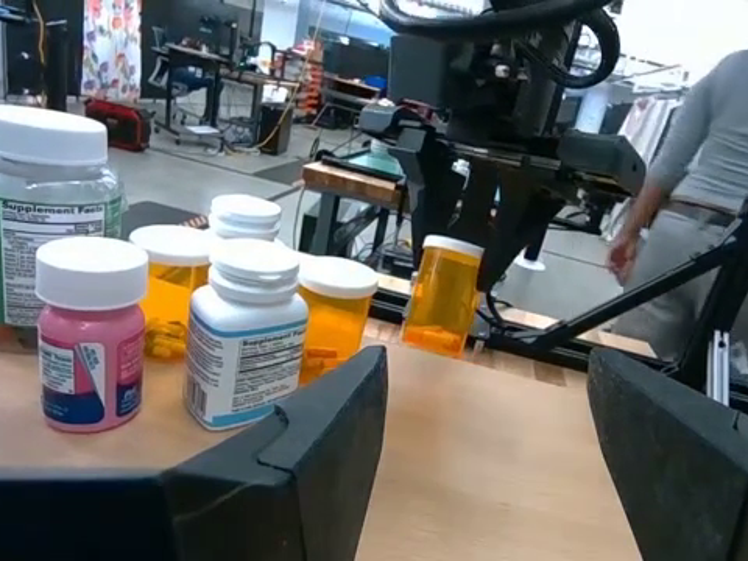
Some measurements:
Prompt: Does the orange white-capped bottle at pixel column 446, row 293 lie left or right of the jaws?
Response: left

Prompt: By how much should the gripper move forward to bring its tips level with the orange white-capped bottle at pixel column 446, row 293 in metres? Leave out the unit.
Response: 0.188

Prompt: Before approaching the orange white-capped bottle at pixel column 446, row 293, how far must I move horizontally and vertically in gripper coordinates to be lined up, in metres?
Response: left: 0.014 and down: 0.054

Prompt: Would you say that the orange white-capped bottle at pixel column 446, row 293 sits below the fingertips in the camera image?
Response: no

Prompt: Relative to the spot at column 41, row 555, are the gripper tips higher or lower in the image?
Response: higher

